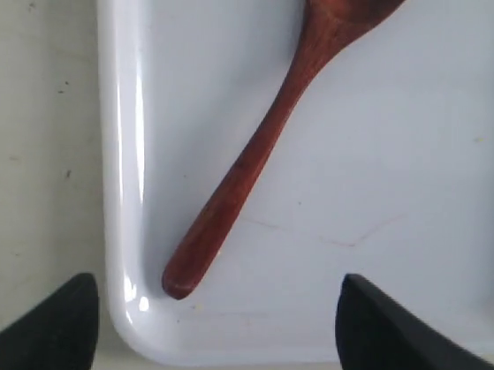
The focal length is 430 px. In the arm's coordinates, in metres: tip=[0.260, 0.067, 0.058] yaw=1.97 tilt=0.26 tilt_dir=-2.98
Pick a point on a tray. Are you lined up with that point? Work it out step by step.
Tray: at (383, 181)
Going straight down, the gripper lands at: (210, 251)
Error right in the picture ≈ 0.077 m
Error up in the picture ≈ 0.031 m
Picture right, in the arm's axes = (cos(yaw), sin(yaw)) = (cos(1.97), sin(1.97)) = (-0.389, 0.921)
Picture up, in the arm's axes = (-sin(yaw), cos(yaw)) = (-0.921, -0.389)
Move = error right × picture right + error up × picture up = 0.077 × (-0.389, 0.921) + 0.031 × (-0.921, -0.389) = (-0.059, 0.059) m
Target = tip + move = (0.260, 0.067) + (-0.059, 0.059) = (0.201, 0.126) m
Distance to move = √((-0.059)² + 0.059²) = 0.083 m
Lined up (within 0.02 m)? 0.083 ≥ 0.02, so no
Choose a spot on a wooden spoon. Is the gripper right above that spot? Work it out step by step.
Wooden spoon: at (334, 22)
Going straight down, the gripper lands at: (210, 251)
Error right in the picture ≈ 0.048 m
Error up in the picture ≈ 0.095 m
Picture right, in the arm's axes = (cos(yaw), sin(yaw)) = (cos(1.97), sin(1.97)) = (-0.389, 0.921)
Picture up, in the arm's axes = (-sin(yaw), cos(yaw)) = (-0.921, -0.389)
Move = error right × picture right + error up × picture up = 0.048 × (-0.389, 0.921) + 0.095 × (-0.921, -0.389) = (-0.106, 0.007) m
Target = tip + move = (0.260, 0.067) + (-0.106, 0.007) = (0.154, 0.074) m
Distance to move = √((-0.106)² + 0.007²) = 0.106 m
Lined up (within 0.02 m)? 0.106 ≥ 0.02, so no
